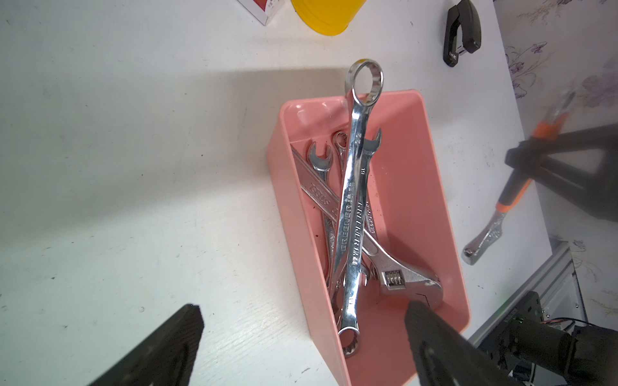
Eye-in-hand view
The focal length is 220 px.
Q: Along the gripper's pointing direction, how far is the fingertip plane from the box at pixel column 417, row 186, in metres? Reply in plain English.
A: To be level with the box at pixel column 417, row 186, the gripper must still advance 0.159 metres.
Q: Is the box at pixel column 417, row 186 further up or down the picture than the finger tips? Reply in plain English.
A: The box at pixel column 417, row 186 is further up in the picture.
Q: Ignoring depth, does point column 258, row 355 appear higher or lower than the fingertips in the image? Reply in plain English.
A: In the image, point column 258, row 355 appears lower than the fingertips.
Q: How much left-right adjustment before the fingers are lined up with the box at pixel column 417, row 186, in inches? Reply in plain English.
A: With respect to the gripper tips, the lateral displacement of the box at pixel column 417, row 186 is 5.0 inches right.
